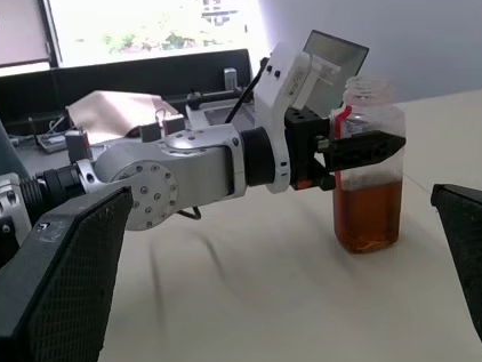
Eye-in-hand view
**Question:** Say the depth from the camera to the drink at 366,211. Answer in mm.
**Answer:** 399 millimetres

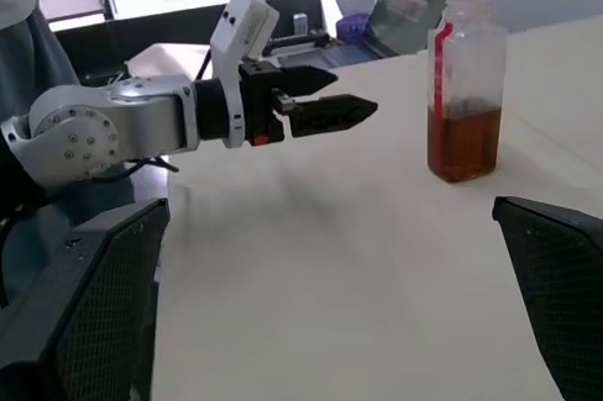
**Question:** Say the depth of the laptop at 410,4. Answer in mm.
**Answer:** 1120 millimetres

